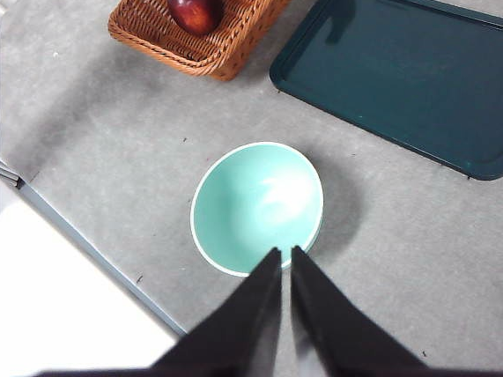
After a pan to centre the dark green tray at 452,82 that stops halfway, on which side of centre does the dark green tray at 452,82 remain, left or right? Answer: right
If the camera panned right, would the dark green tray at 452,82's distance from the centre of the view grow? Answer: no
